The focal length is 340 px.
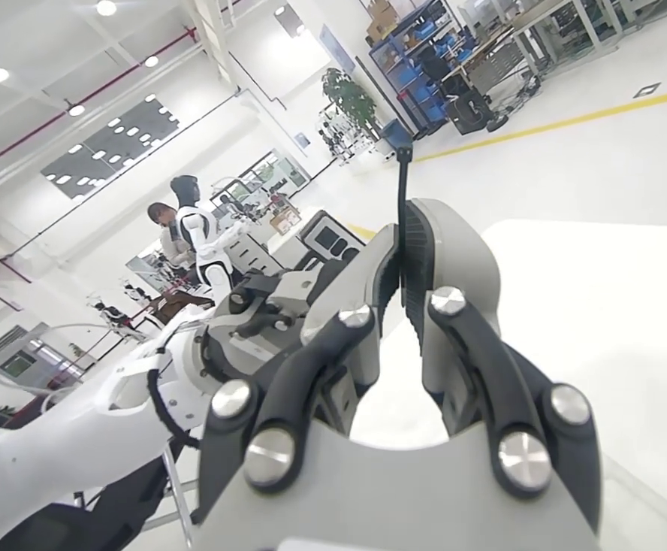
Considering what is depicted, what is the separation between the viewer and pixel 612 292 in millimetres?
360

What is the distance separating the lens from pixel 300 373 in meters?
0.079

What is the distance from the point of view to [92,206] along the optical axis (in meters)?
6.380

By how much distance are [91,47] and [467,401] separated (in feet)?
23.751

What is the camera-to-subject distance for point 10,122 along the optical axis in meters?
5.643

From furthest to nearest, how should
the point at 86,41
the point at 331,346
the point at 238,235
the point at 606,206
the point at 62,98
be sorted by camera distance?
1. the point at 62,98
2. the point at 86,41
3. the point at 238,235
4. the point at 606,206
5. the point at 331,346

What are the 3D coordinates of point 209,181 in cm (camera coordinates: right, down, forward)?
(-221.3, -180.1, 653.2)

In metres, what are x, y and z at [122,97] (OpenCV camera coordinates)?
(-3.525, -3.124, 6.151)

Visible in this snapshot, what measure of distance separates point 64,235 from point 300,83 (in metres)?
4.664

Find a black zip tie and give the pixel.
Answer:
(401, 183)

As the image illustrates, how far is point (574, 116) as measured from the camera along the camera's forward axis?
2.034 meters

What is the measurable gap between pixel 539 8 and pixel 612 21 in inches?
26.71

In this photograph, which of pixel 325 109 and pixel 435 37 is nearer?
pixel 435 37

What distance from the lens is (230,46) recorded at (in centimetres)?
602.0

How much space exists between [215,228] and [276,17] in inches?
214.99

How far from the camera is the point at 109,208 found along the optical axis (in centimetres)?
641.2

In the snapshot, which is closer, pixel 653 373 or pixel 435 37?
pixel 653 373

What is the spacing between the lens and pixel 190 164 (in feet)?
21.193
